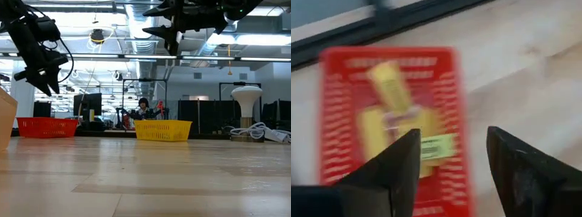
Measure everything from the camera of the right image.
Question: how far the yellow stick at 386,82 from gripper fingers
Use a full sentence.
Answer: Measured from the fingertips, the yellow stick at 386,82 is 10.8 centimeters away.

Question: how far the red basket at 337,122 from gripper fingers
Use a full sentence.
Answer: Measured from the fingertips, the red basket at 337,122 is 13.0 centimeters away.

